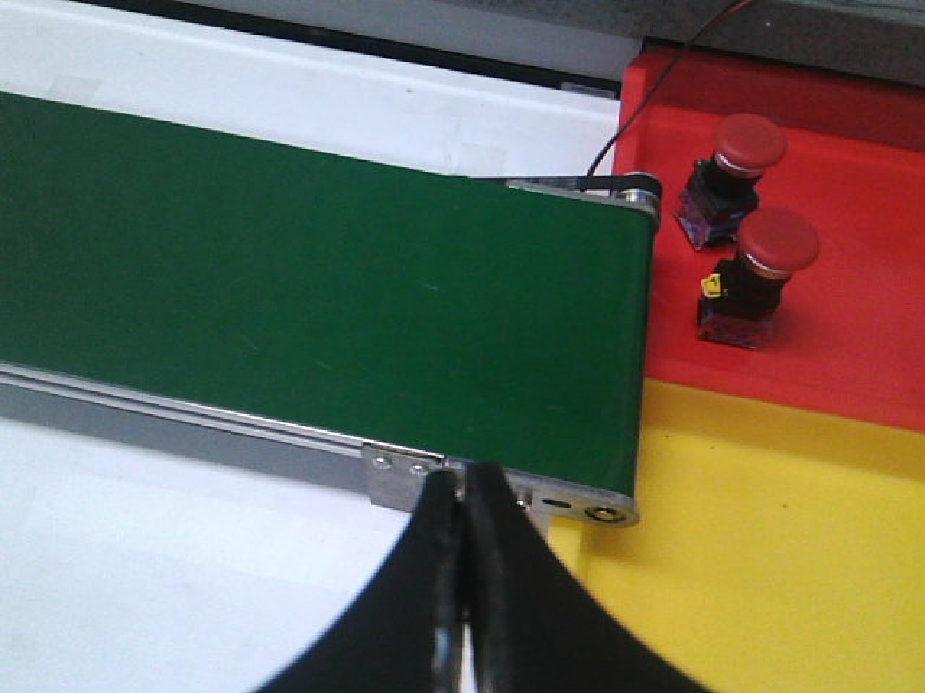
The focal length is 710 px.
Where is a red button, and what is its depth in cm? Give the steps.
Pixel: (778, 238)
Edges: (743, 221), (815, 257)
Size in the image = √((815 − 743)² + (257 − 221)²) = 80 px
Actual size ≈ 3.6 cm
Distance = focal length × actual size / size in the image = 710 × 3.6 / 80 = 31.9 cm
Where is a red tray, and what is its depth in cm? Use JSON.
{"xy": [846, 352], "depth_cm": 39.8}
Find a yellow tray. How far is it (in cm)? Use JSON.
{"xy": [769, 573], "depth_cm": 33.3}
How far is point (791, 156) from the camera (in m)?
0.479
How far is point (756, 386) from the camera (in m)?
0.350
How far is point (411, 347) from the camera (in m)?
0.312
